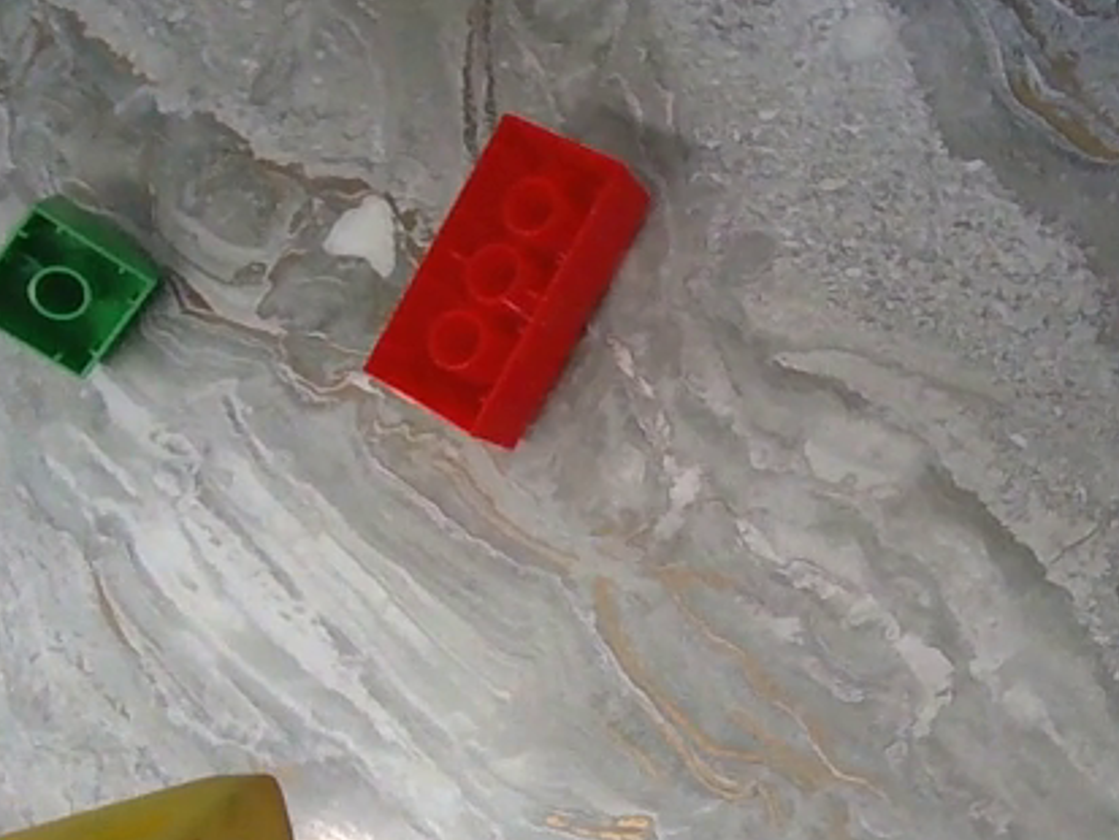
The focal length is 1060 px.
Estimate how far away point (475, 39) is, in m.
0.260
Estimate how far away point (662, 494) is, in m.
0.225
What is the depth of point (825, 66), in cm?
23.3
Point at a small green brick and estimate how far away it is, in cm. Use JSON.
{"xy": [63, 285], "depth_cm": 26.0}
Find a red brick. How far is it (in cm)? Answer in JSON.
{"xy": [508, 280], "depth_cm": 22.4}
